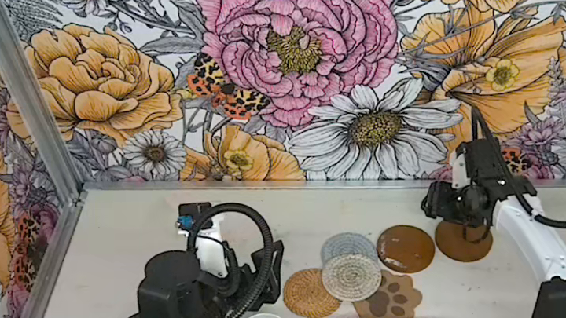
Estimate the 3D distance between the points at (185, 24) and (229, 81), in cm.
12.8
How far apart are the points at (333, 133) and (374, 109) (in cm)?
9.8
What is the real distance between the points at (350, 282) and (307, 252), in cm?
10.8
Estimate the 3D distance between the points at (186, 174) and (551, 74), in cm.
75.6
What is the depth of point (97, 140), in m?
1.207
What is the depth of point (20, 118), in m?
1.097
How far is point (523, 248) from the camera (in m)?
0.827
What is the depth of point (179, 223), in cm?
67.2
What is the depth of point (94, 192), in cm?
126.0
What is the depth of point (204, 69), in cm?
108.5
